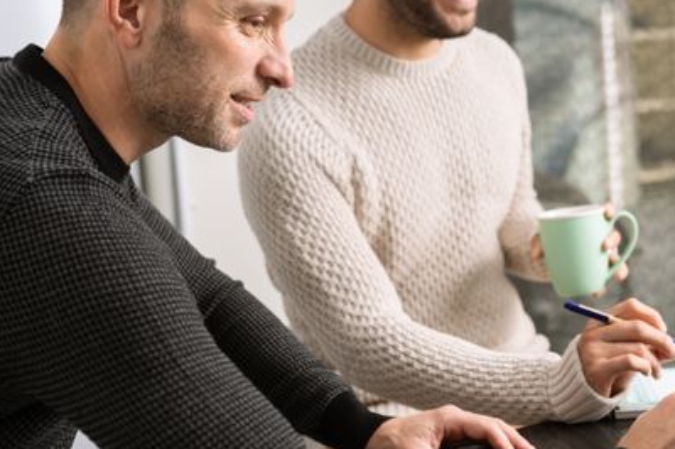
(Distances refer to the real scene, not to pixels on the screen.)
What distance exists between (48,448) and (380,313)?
0.51 m

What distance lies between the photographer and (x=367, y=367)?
161 centimetres

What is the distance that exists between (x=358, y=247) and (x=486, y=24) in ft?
4.75

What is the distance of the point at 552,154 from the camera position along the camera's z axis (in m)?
2.98

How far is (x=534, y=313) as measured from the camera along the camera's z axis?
10.1 ft

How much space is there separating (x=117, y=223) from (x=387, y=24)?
3.35 feet

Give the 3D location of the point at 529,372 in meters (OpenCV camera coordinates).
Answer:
(0.23, 0.18, 1.44)

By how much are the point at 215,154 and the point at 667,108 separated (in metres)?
1.13

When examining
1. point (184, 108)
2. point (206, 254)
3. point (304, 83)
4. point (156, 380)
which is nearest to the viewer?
point (156, 380)

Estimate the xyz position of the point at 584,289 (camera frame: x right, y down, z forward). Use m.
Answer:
(0.34, 0.09, 1.61)

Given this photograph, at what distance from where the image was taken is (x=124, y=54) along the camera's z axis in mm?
1161

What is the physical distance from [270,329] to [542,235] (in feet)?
1.38

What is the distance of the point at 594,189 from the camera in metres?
2.97

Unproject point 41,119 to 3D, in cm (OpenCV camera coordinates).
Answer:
(-27, -9, 107)

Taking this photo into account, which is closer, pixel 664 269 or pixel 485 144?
pixel 485 144

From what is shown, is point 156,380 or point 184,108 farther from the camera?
point 184,108

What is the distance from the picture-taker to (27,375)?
100cm

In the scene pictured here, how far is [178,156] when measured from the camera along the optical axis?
8.28 feet

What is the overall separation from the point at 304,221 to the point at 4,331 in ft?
2.38

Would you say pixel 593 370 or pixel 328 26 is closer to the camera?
pixel 593 370

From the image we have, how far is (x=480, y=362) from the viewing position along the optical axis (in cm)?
152

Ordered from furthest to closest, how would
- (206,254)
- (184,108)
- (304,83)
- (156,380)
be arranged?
(206,254) → (304,83) → (184,108) → (156,380)

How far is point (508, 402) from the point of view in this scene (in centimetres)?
145
